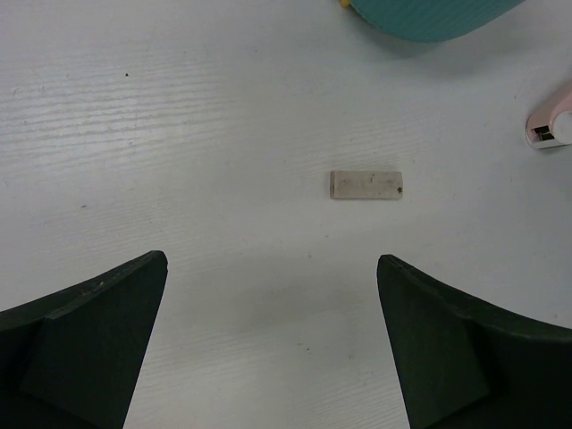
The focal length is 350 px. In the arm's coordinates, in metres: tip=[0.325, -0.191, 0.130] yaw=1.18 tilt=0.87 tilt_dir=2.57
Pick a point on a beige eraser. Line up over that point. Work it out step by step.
Beige eraser: at (349, 185)
Spot straight below the gripper: (244, 238)
Error right in the picture ≈ 0.075 m
Error up in the picture ≈ 0.039 m
Picture right, in the arm's axes = (cos(yaw), sin(yaw)) = (cos(1.18), sin(1.18)) = (0.381, 0.925)
Picture up, in the arm's axes = (-sin(yaw), cos(yaw)) = (-0.925, 0.381)
Move = error right · picture right + error up · picture up = 0.075 · (0.381, 0.925) + 0.039 · (-0.925, 0.381) = (-0.008, 0.084) m
New position = tip + move = (0.325, -0.191) + (-0.008, 0.084) = (0.317, -0.107) m
Length of the move = √((-0.008)² + 0.084²) = 0.084 m
Lined up before the move (within 0.02 m)? 0.084 ≥ 0.02, so no
